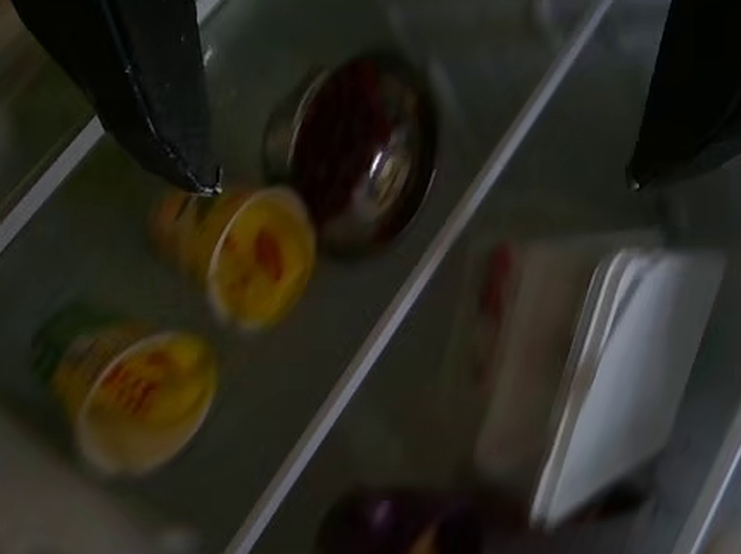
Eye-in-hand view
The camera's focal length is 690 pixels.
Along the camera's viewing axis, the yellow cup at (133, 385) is 46 cm out.
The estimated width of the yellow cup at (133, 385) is 12 cm.
